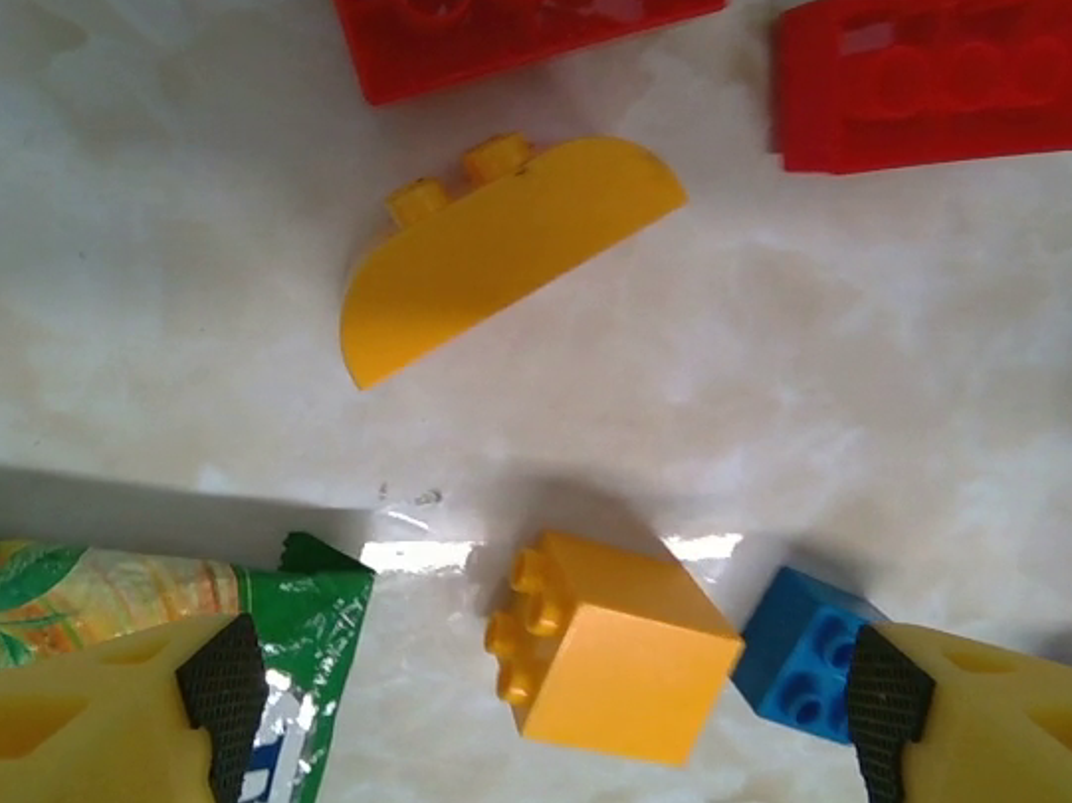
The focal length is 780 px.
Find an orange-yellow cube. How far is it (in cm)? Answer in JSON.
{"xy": [613, 655], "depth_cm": 15.2}
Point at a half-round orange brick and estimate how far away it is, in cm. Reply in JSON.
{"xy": [492, 268], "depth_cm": 12.6}
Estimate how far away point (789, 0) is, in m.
0.158
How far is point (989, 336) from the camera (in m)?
0.192
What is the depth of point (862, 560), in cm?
20.1
